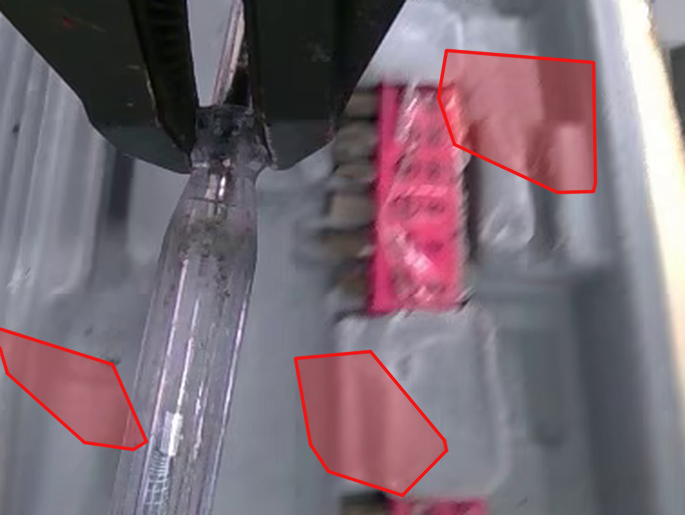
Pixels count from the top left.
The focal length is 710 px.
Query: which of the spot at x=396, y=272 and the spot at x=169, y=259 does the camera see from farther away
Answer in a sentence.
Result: That's the spot at x=396, y=272.
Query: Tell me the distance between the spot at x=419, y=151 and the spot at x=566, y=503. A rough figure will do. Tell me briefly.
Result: Around 7 cm, point to point.
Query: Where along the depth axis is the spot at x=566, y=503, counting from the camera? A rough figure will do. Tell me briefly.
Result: Depth: 13 cm.
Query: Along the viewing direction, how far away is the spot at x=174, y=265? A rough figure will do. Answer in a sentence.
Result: The camera is 9 cm from the spot at x=174, y=265.
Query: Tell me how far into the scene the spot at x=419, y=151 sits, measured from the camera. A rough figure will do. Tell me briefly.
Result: Approximately 14 cm.
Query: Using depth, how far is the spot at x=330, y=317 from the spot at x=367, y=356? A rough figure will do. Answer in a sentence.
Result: That's roughly 1 cm.
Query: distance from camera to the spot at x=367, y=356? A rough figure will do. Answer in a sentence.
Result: It's 13 cm away.
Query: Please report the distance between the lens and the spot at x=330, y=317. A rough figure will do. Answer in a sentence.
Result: It's 13 cm away.
